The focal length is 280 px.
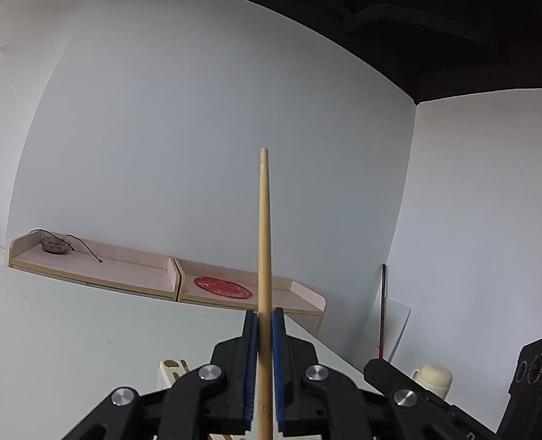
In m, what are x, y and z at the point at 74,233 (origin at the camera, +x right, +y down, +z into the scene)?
(-1.056, 0.043, 1.246)

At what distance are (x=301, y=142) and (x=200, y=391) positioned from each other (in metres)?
1.774

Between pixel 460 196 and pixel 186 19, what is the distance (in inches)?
84.95

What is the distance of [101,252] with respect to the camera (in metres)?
1.272

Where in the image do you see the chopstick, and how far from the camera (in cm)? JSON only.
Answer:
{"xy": [264, 265], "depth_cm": 14.7}

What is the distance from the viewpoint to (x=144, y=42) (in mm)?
1296

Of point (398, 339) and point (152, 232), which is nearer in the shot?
point (152, 232)

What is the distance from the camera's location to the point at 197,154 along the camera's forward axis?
4.930ft

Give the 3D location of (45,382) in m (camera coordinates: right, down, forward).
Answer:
(-0.385, 0.261, 0.296)

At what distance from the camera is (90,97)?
1.222 m

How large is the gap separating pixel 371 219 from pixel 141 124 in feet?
5.520

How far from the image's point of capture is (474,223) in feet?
4.989

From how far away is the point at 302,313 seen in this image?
1377 mm

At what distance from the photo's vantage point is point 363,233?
200.9 centimetres

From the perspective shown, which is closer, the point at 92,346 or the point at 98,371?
the point at 98,371

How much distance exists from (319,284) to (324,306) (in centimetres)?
44.8

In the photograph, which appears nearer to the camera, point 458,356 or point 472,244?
point 458,356

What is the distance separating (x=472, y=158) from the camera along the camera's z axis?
160.2cm
